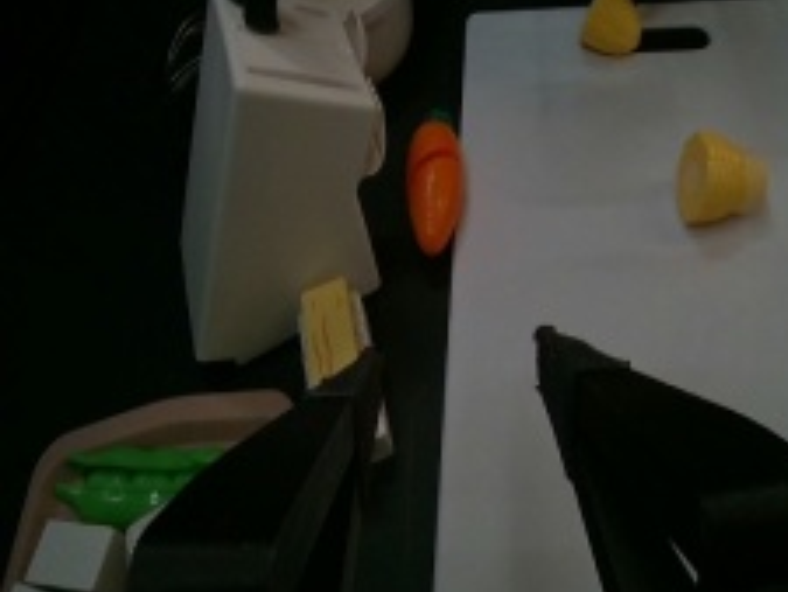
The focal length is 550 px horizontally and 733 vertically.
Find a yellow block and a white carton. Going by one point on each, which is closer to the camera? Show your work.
Yellow block: at (334, 327), depth ≈ 27.2 cm
White carton: at (281, 159), depth ≈ 23.1 cm
Comparison: 23.1 < 27.2
Answer: white carton
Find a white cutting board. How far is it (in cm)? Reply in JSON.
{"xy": [688, 324], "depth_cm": 27.8}
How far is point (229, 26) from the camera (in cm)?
23.0
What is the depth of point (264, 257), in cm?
25.3
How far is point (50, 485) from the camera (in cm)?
24.9
